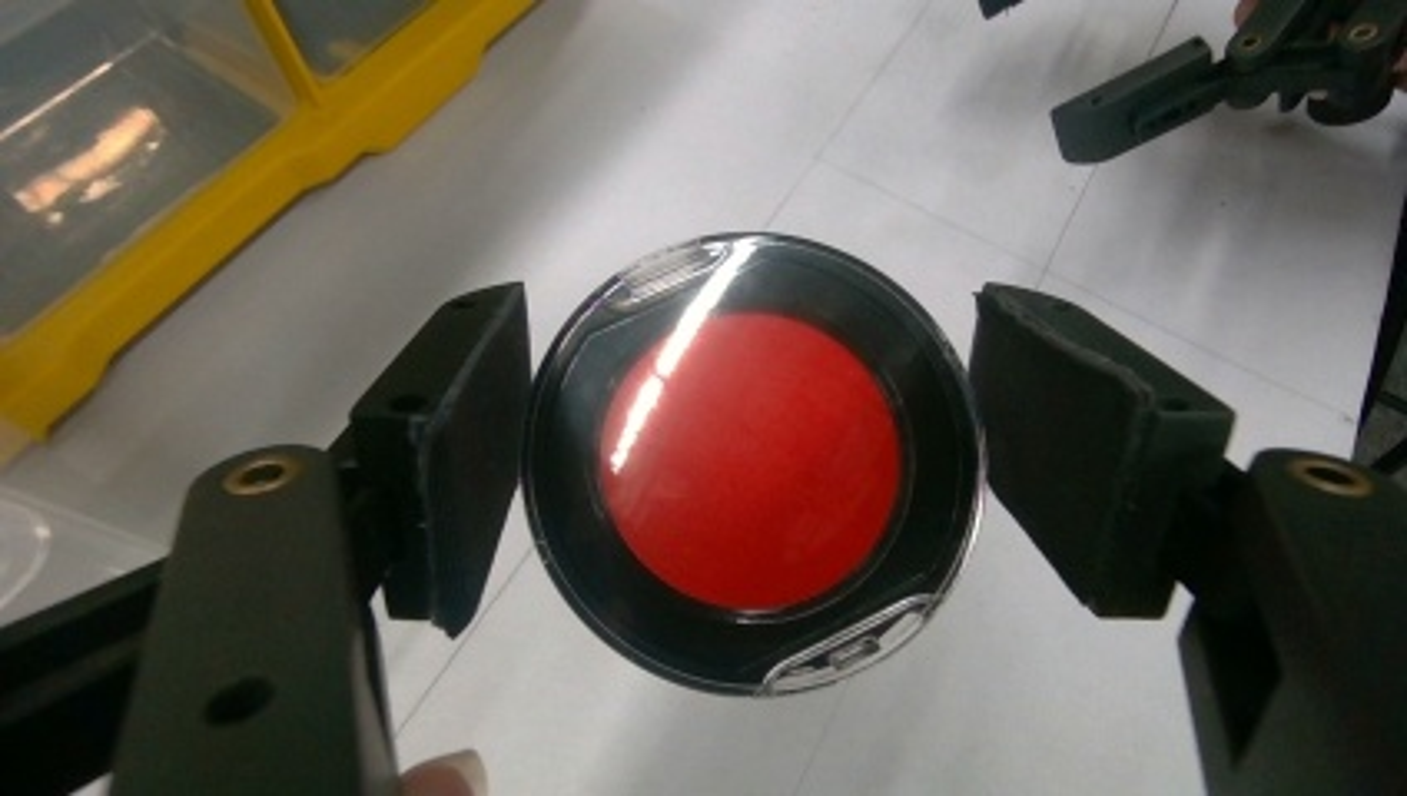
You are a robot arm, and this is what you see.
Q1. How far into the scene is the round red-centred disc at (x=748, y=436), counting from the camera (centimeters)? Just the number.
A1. 8.9

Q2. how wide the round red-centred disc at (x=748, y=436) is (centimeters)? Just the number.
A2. 3.7

